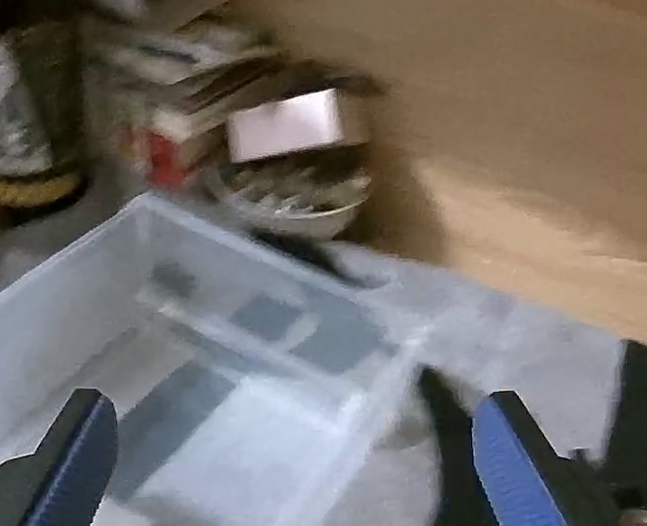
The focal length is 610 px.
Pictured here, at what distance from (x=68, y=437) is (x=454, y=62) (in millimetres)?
361

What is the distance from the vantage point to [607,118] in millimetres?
360

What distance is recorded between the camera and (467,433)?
0.31 m

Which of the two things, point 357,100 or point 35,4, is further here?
point 357,100

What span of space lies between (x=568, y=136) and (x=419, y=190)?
0.386 ft

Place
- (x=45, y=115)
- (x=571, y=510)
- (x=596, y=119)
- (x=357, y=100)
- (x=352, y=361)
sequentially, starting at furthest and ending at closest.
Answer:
(x=357, y=100) > (x=596, y=119) > (x=45, y=115) > (x=352, y=361) > (x=571, y=510)

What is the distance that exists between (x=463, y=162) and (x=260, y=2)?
0.19m

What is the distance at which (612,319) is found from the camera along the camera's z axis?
42.3cm

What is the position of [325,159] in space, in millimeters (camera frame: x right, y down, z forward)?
(2, -70, 414)

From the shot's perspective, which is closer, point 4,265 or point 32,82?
point 32,82

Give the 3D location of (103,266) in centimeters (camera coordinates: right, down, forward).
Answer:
(-11.0, 0.2, 29.5)

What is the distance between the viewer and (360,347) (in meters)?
0.28

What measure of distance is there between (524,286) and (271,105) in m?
0.23

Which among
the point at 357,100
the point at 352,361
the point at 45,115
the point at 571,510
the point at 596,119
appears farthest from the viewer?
the point at 357,100

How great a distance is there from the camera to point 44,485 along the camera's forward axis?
0.08 m

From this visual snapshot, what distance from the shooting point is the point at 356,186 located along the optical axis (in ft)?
1.32

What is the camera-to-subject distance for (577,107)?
366 mm

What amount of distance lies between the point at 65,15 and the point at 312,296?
0.21 meters

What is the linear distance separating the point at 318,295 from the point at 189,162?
0.17m

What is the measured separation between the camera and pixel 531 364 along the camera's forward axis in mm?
351

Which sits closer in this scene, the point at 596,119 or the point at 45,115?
the point at 45,115

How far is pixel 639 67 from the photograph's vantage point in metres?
0.33

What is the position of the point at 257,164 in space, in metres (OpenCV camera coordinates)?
(-0.043, -0.065, 0.403)
